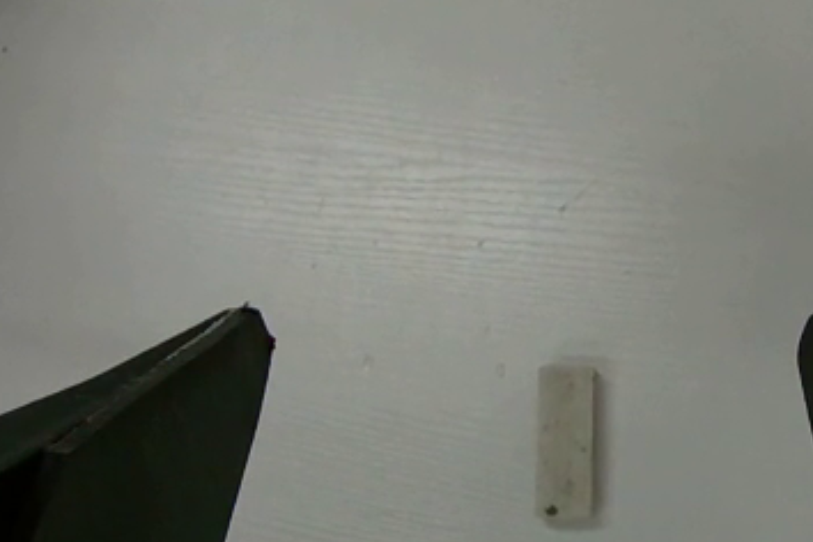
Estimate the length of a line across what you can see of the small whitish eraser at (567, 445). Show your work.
Physical size ≈ 5.4 cm
Opposite edges: (567, 366), (567, 522)
Size in the image = 522 - 366 = 156 px
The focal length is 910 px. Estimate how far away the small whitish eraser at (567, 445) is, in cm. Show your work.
Distance = focal length * physical size / size in the image = 910 * 5.4 / 156 = 31.5 cm
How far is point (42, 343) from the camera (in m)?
0.380
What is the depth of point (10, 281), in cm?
39.2
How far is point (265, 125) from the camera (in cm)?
39.2
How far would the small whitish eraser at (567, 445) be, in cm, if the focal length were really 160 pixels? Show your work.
Distance = focal length * physical size / size in the image = 160 * 5.4 / 156 = 5.5 cm
